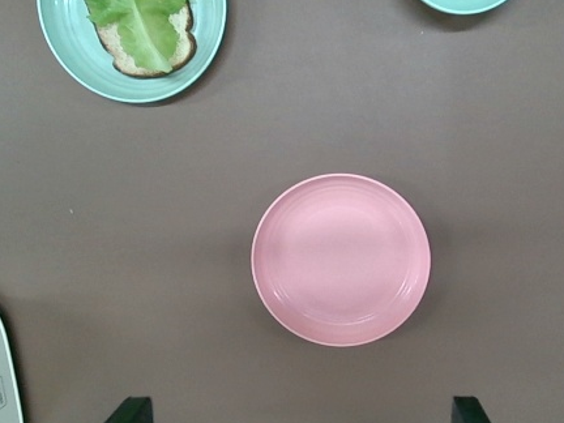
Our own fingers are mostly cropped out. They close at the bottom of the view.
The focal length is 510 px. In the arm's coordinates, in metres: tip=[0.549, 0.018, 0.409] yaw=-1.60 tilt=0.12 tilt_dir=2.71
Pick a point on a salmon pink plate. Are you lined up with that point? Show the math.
Salmon pink plate: pixel (341, 260)
Spot straight below the gripper: (344, 198)
Error right in the picture ≈ -0.004 m
Error up in the picture ≈ -0.072 m
Picture right, in the arm's axes = (cos(yaw), sin(yaw)) = (cos(-1.60), sin(-1.60)) = (-0.029, -1.000)
Picture up, in the arm's axes = (-sin(yaw), cos(yaw)) = (1.000, -0.029)
Move = error right × picture right + error up × picture up = -0.004 × (-0.029, -1.000) + (-0.072) × (1.000, -0.029) = (-0.072, 0.006) m
Goal = tip + move = (0.549, 0.018) + (-0.072, 0.006) = (0.477, 0.024) m
Length of the move = √((-0.072)² + 0.006²) = 0.072 m
Lined up (within 0.02 m)? 0.072 ≥ 0.02, so no
